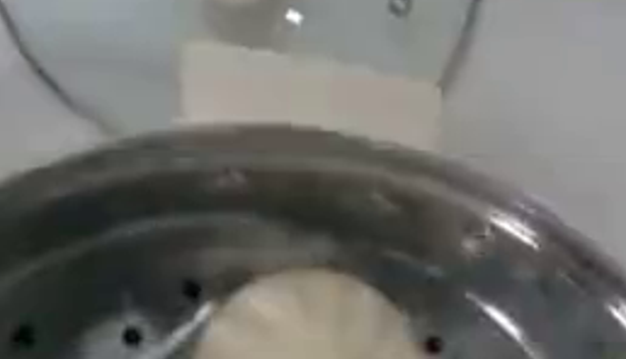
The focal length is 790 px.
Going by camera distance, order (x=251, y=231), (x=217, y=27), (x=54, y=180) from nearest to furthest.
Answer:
1. (x=54, y=180)
2. (x=251, y=231)
3. (x=217, y=27)

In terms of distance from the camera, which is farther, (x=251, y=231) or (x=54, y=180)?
(x=251, y=231)

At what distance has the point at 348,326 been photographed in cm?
22.4

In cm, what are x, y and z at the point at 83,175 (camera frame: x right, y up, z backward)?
(-5.5, 0.0, -19.3)

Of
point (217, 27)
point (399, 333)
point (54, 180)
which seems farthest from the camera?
point (217, 27)

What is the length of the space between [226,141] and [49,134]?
25.1 centimetres

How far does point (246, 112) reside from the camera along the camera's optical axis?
23.6 cm

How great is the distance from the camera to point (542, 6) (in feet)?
1.67

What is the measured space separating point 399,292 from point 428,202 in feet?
0.21

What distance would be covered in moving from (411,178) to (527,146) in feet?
0.93

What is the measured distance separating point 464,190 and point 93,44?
0.29 meters

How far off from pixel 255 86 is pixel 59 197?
6.8 cm

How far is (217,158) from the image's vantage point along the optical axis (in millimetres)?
199

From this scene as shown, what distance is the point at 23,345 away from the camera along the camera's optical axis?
245 millimetres

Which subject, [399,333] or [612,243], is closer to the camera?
[399,333]

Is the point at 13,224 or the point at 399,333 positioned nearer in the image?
the point at 13,224

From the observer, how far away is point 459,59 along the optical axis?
1.586ft

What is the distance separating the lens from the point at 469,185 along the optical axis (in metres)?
0.21

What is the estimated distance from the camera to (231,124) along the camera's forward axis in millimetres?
201

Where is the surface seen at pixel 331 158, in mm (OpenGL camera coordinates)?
(5, 5, -206)

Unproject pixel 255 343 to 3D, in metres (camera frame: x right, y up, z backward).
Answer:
(-0.016, -0.047, -0.223)

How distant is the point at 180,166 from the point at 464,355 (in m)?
0.13

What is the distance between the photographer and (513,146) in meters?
0.47
